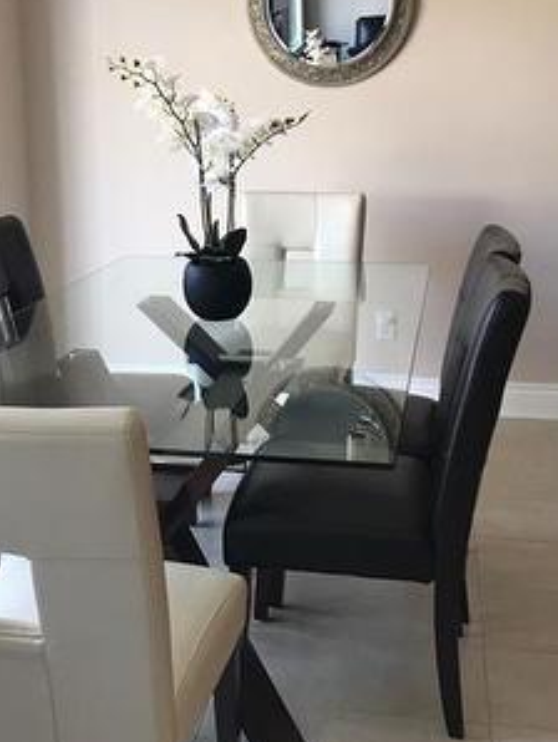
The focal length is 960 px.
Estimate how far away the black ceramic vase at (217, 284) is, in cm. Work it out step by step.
Edges: (182, 289), (252, 289)
True size ≈ 19.4 cm
Apparent size = 252 - 182 = 70 px
Distance = focal length · true size / apparent size = 960 · 19.4 / 70 = 266.1 cm
